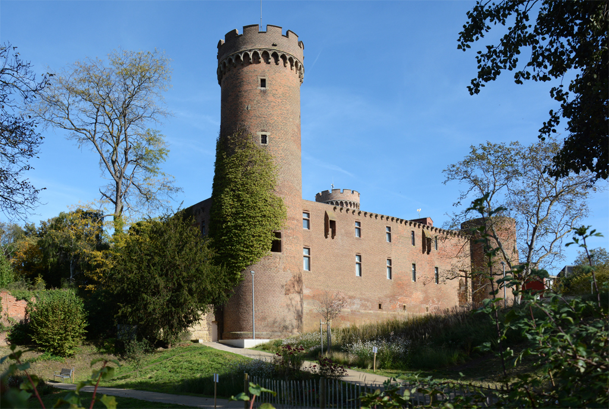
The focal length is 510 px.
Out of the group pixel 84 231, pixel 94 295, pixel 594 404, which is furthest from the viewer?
pixel 84 231

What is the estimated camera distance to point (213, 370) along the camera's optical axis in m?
18.5

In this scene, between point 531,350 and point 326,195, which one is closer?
point 531,350

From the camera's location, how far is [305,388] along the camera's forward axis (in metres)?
12.4

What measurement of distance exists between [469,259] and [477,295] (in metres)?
5.04

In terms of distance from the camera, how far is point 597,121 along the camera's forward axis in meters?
10.2

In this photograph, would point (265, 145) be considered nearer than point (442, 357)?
No

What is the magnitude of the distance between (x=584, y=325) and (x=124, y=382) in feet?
59.8

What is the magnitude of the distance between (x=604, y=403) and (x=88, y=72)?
1352 inches

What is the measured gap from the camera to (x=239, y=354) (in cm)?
2241

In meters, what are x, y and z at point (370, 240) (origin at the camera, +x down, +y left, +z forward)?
(2.66, -4.90, 37.88)

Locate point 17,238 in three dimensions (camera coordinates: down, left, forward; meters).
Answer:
(3.18, 26.93, 47.66)

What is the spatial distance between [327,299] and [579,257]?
1874 centimetres

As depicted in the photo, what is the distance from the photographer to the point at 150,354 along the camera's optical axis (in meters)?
23.0

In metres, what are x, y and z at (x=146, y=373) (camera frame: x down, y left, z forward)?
(6.61, 6.20, 19.86)

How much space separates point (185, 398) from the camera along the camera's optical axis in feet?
47.4

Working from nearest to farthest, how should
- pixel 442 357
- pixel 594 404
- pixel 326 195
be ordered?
pixel 594 404
pixel 442 357
pixel 326 195

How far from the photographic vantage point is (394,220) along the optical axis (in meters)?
40.2

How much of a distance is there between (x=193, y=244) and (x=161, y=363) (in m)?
5.96

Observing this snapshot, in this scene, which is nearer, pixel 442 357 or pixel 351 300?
pixel 442 357

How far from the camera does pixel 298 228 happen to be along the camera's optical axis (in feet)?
98.9

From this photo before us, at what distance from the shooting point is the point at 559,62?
10484 millimetres

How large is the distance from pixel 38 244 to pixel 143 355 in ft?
50.3
